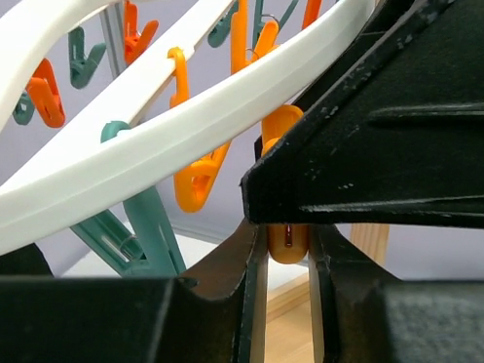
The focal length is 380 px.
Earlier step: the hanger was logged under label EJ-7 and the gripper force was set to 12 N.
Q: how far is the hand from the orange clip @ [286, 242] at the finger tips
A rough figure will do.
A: From the fingertips, the distance to the orange clip @ [286, 242] comes to 3 centimetres.
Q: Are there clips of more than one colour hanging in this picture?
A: Yes, the hanging clips come in more than one colour.
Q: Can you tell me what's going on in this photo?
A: A close-up from a gripper camera shows black gripper jaws around an orange clip on a white plastic hanger, with other orange and green clips hanging nearby.
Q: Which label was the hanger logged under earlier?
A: The hanger was logged under label EJ-7.
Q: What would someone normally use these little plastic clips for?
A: Holding laundry up to dry.
